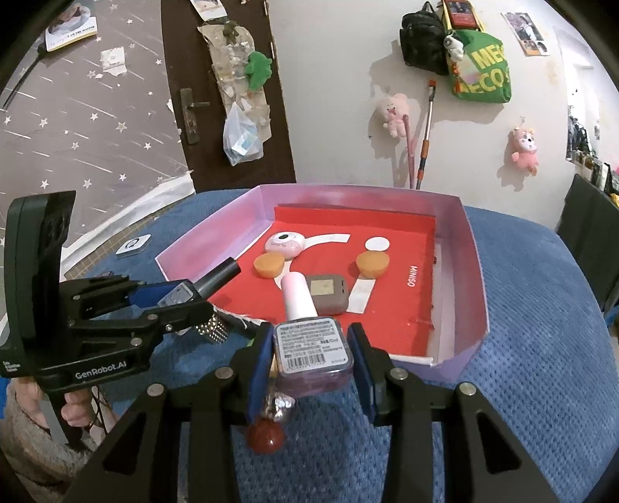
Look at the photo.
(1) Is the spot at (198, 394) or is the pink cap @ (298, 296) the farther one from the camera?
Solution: The pink cap @ (298, 296) is the farther one.
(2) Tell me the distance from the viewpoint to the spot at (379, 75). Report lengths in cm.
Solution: I'd estimate 91.5 cm.
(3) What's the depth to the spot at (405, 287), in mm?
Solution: 237 mm or so.
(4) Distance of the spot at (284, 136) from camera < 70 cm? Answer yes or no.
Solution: No
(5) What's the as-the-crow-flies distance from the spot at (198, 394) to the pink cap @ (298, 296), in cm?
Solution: My estimate is 8.3 cm.
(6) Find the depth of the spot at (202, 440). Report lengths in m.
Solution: That's 0.045 m.
